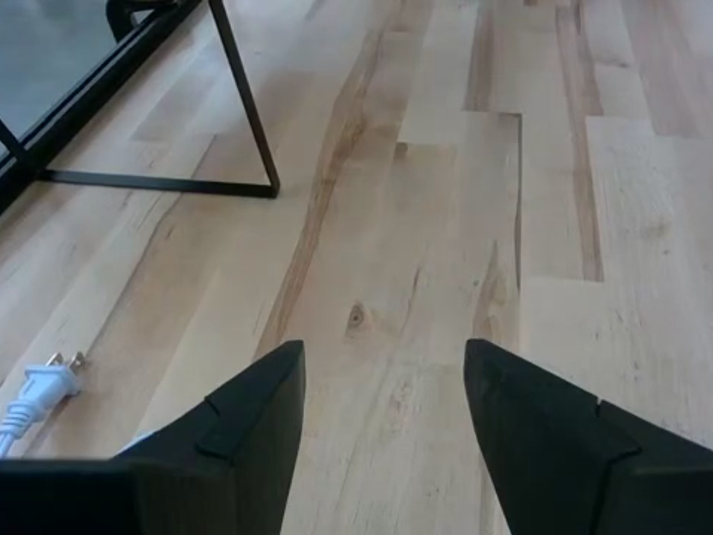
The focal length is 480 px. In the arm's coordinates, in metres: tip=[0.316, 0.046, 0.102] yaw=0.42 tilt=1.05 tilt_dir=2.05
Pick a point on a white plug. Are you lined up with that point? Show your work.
White plug: at (52, 382)
Where the gripper would land if lowered vertically: (400, 500)
Offset right in the picture: about -0.164 m
Offset up in the picture: about 0.052 m
Picture right, in the arm's axes = (cos(yaw), sin(yaw)) = (cos(0.42), sin(0.42)) = (0.913, 0.408)
Picture up, in the arm's axes = (-sin(yaw), cos(yaw)) = (-0.408, 0.913)
Move = offset right * picture right + offset up * picture up = -0.164 * (0.913, 0.408) + 0.052 * (-0.408, 0.913) = (-0.171, -0.019) m
New position = tip + move = (0.316, 0.046) + (-0.171, -0.019) = (0.145, 0.027) m
Distance to move = sqrt((-0.171)^2 + (-0.019)^2) = 0.172 m
Lined up (within 0.02 m)? 0.172 >= 0.02, so no
